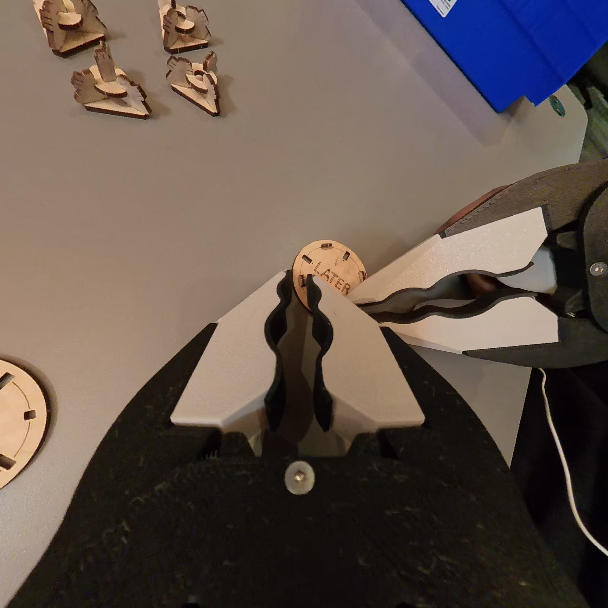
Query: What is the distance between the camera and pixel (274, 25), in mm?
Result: Estimated at 193 millimetres.
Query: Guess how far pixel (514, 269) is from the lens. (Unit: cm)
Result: The camera is 11.8 centimetres from pixel (514, 269).
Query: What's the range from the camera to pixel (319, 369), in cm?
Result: Approximately 8.2 centimetres.
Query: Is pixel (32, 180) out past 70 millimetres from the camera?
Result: Yep.
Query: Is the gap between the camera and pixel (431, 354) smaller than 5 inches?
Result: Nope.
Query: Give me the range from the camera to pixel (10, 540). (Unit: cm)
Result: Its depth is about 9.1 centimetres.
